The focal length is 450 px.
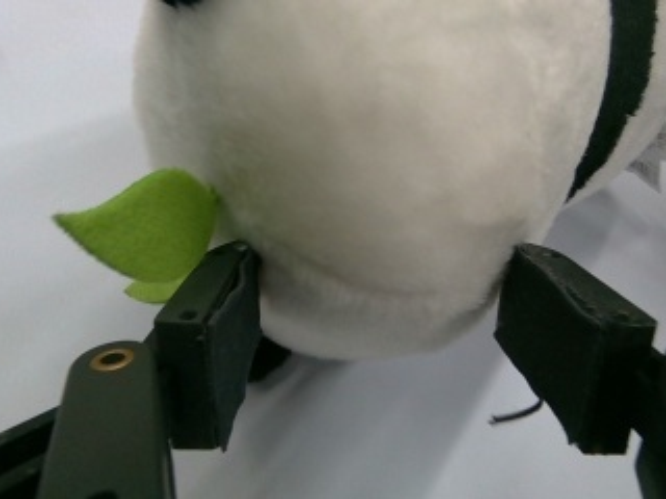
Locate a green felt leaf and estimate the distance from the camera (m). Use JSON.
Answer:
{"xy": [146, 223], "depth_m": 0.085}

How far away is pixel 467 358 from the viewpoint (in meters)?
0.174

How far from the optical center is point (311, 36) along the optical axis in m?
0.085

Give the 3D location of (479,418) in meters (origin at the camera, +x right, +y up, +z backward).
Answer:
(0.052, -0.060, -0.158)

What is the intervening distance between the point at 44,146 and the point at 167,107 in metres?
0.132

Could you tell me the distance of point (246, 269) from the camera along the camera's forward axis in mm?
89

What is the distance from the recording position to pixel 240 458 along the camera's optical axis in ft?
0.434

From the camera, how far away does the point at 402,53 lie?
7.6 cm

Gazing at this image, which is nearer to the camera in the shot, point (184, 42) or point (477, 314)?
point (184, 42)

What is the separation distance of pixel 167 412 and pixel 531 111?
0.096 meters

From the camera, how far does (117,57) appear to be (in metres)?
0.242

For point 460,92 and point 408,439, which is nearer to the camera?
point 460,92

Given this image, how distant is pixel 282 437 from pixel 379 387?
3.8 centimetres

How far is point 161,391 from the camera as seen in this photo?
6.3 cm

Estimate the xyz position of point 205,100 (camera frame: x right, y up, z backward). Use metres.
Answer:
(-0.024, 0.028, -0.084)

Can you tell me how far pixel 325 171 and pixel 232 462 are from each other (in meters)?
0.095

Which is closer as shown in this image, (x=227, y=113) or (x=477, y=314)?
(x=227, y=113)

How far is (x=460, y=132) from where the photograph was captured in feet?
0.316
